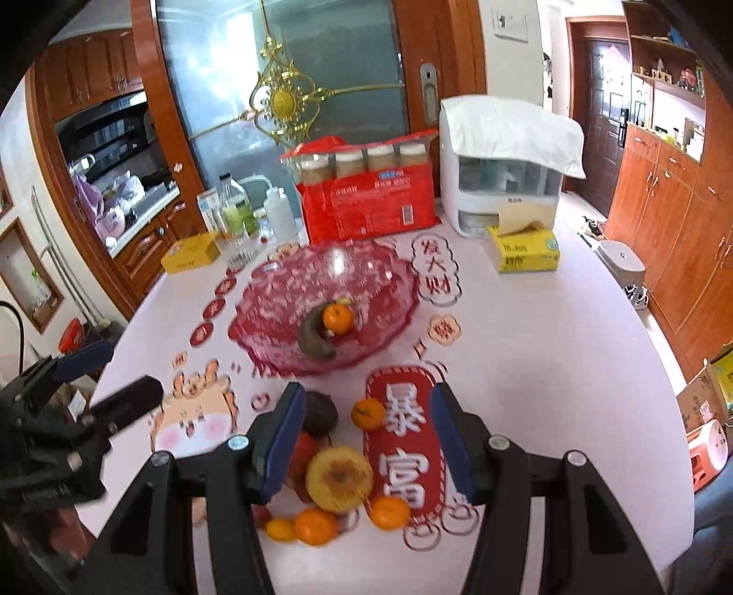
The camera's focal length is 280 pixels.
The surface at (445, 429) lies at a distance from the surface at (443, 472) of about 22.5 centimetres.
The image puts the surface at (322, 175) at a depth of 48.3 centimetres.
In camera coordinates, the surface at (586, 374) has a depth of 30.9 centimetres.
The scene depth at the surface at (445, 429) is 9.5 centimetres.
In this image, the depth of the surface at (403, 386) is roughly 35.1 centimetres.
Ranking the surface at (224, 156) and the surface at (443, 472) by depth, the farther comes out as the surface at (224, 156).
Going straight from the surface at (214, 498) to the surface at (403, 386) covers 31.7 centimetres.
